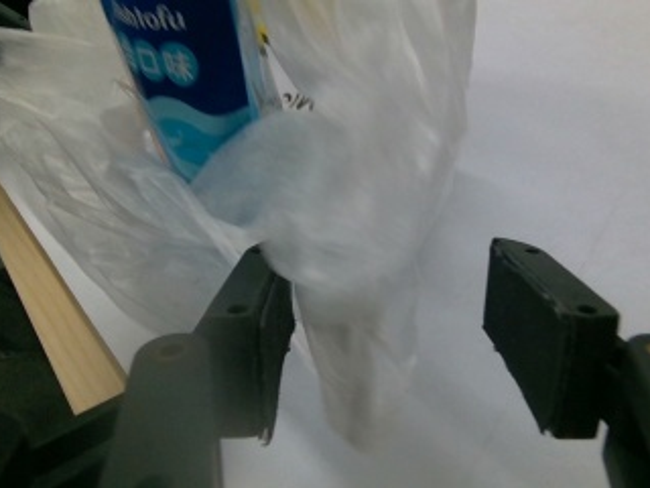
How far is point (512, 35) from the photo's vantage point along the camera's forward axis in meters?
0.36

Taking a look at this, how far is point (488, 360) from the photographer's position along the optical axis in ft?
0.56

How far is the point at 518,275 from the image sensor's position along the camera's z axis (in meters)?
0.09

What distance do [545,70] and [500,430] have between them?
0.27 meters

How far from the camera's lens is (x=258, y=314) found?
0.245 ft

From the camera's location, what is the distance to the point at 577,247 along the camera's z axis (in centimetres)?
20.0

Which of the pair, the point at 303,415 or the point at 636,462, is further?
the point at 303,415

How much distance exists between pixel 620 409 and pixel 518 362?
0.02 metres

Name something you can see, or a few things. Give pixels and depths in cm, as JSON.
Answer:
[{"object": "pouch", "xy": [189, 70], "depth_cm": 16.6}]

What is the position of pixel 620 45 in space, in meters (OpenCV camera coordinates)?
(0.222, -0.149, 0.316)

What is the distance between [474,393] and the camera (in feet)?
0.54

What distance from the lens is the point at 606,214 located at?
209 mm

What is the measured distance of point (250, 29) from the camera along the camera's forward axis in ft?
0.51

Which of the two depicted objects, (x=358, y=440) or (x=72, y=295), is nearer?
(x=358, y=440)

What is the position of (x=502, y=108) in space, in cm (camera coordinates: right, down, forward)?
(11.8, -9.0, 28.7)

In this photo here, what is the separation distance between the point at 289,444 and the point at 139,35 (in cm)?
16.2

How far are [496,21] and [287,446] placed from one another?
1.263 feet
